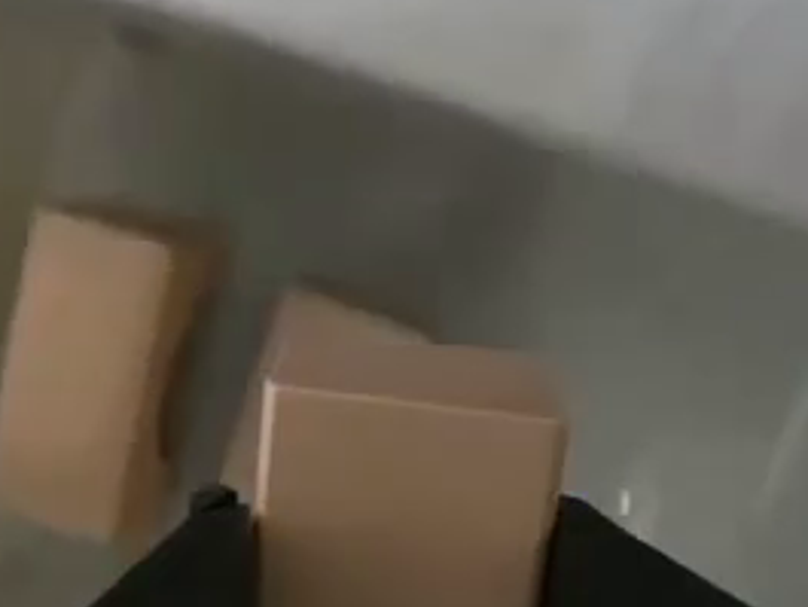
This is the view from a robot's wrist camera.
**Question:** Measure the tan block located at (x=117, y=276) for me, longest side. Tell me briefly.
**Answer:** That's around 2.4 inches.

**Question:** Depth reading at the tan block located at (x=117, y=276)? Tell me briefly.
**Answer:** Estimated at 7.1 inches.

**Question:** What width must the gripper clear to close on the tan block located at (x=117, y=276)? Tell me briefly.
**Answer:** 1.2 inches, roughly.

